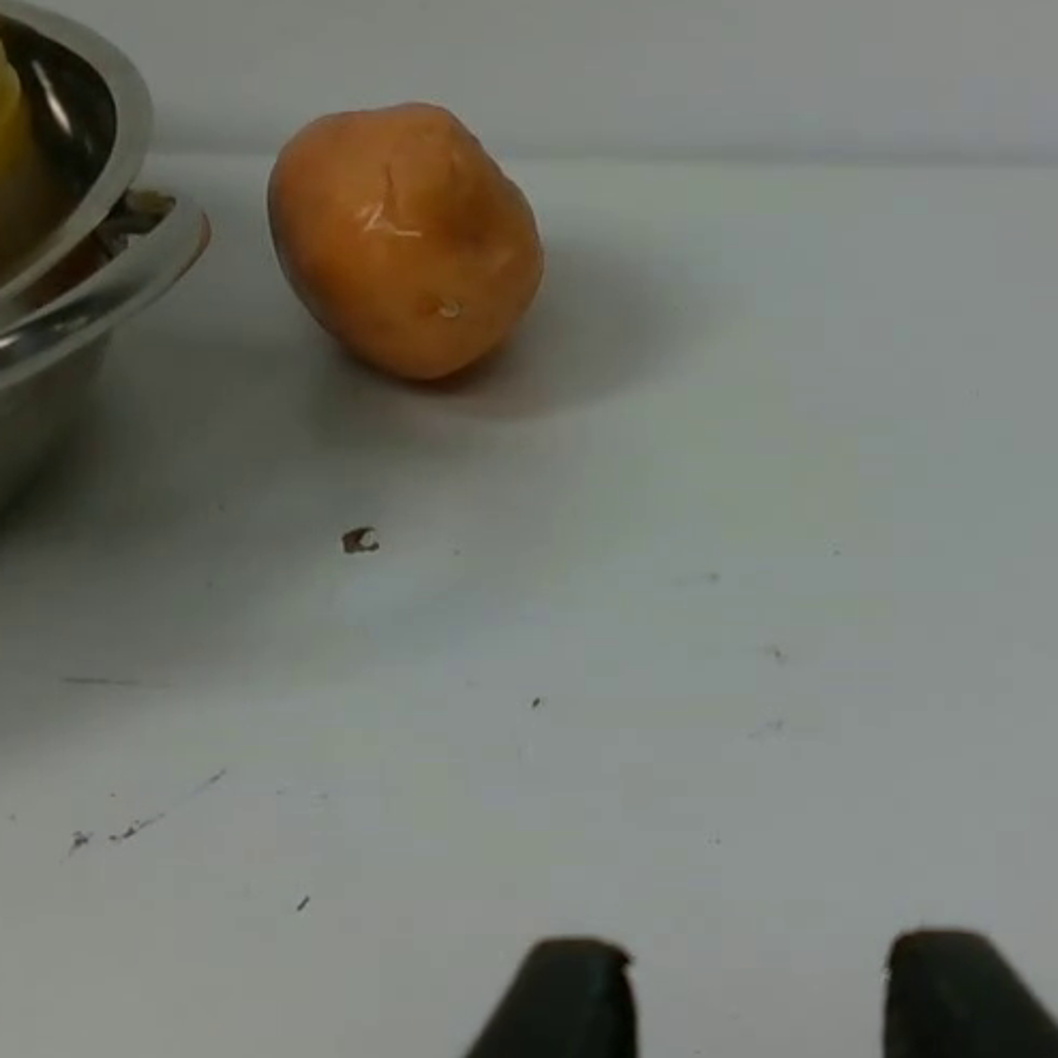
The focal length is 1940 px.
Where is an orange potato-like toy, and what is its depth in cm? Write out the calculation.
Location: (410, 253)
Opposite edges: (308, 125), (496, 348)
Span in pixels = sqrt((496 - 308)**2 + (348 - 125)**2) = 292 px
True span ~ 7.0 cm
Depth = focal length * true span / span in pixels = 1940 * 7.0 / 292 = 46.5 cm
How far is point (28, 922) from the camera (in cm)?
34.1
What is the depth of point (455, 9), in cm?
57.1
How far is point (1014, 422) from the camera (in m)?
0.46
